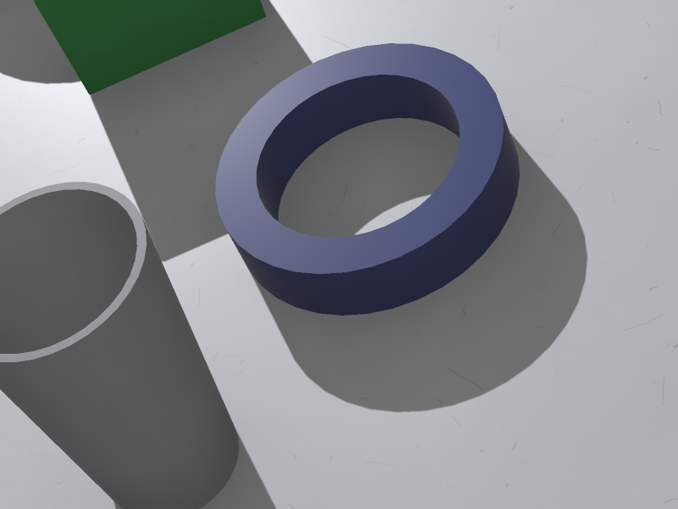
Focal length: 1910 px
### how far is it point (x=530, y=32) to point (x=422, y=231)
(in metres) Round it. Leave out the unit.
0.12

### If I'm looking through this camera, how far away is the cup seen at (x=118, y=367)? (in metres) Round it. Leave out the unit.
0.56

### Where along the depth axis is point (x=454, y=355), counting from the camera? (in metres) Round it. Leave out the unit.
0.64

